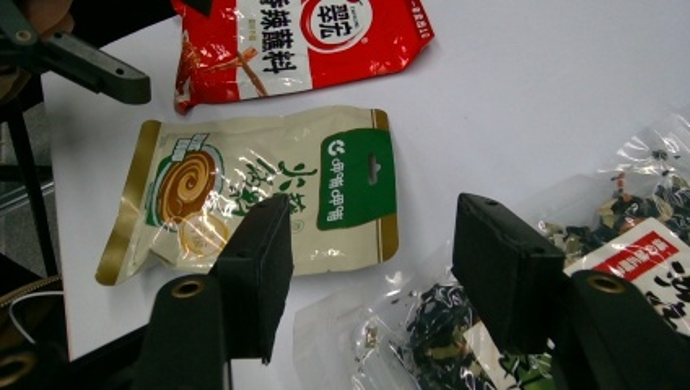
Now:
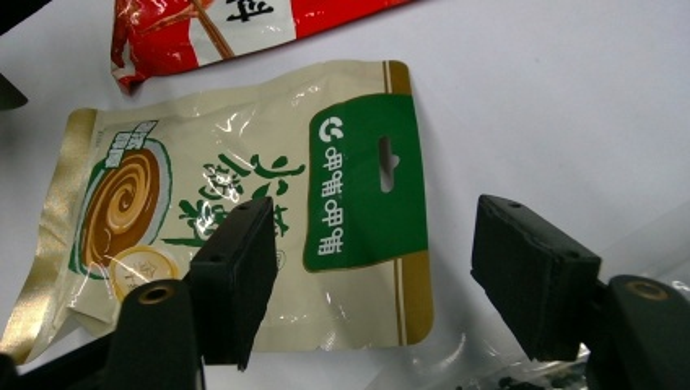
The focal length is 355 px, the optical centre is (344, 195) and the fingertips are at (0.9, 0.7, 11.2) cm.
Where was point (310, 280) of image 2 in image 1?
[321, 235]
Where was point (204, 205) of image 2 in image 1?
[246, 190]
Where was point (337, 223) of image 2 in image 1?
[339, 203]
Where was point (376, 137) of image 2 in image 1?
[366, 153]
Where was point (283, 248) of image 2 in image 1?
[302, 219]
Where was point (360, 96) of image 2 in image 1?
[356, 128]
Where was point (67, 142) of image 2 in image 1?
[140, 142]
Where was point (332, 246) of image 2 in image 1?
[336, 216]
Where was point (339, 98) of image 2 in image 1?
[342, 128]
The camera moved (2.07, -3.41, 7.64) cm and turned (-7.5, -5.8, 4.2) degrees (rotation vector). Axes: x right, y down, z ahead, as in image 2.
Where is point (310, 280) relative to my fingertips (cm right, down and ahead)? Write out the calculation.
Match in image 1: (321, 235)
Lens distortion: small
Without the rotation = (321, 235) rotated by (7.5, 5.8, -4.2) degrees = (358, 189)
Parallax in y = 189 - 280 = -91 px
Pixels from centre = 189 - 195 = -6 px
Depth = (focal length · move down - pixels from centre · move ahead) / parallax = (355 · (-3.41) - (-6) · 7.64) / (-91) = (-1210.55 - (-45.84)) / (-91) = -1164.71 / (-91) = 12.8 cm
Right of the camera = (x - centre x) · depth / focal length = (310 - 344) · 12.8 / 355 = -1.2 cm
Down from the camera = (y - centre y) · depth / focal length = (280 - 195) · 12.8 / 355 = 3.1 cm
From the fingertips = (right, down, depth) - fingertips = (-1.2, 3.1, 12.8) - (0.9, 0.7, 11.2) = (-2.1, 2.4, 1.6) cm
Would closing now pinch that exact spot? no
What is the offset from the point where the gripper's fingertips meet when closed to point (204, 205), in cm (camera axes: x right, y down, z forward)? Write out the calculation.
Match in image 1: (246, 190)
Lens distortion: small
Without the rotation = (246, 190) rotated by (7.5, 5.8, -4.2) degrees = (281, 150)
Parallax in x = 281 - 204 = 77 px
Pixels from centre = 281 - 344 = -63 px
Depth = (focal length · move right - pixels from centre · move ahead) / parallax = (355 · 2.07 - (-63) · 7.64) / 77 = (734.85 - (-481.32)) / 77 = 1216.17 / 77 = 15.8 cm
Right of the camera = (x - centre x) · depth / focal length = (204 - 344) · 15.8 / 355 = -6.2 cm
Down from the camera = (y - centre y) · depth / focal length = (205 - 195) · 15.8 / 355 = 0.4 cm
From the fingertips = (right, down, depth) - fingertips = (-6.2, 0.4, 15.8) - (0.9, 0.7, 11.2) = (-7.1, -0.3, 4.6) cm
Would closing now pinch that exact spot? no
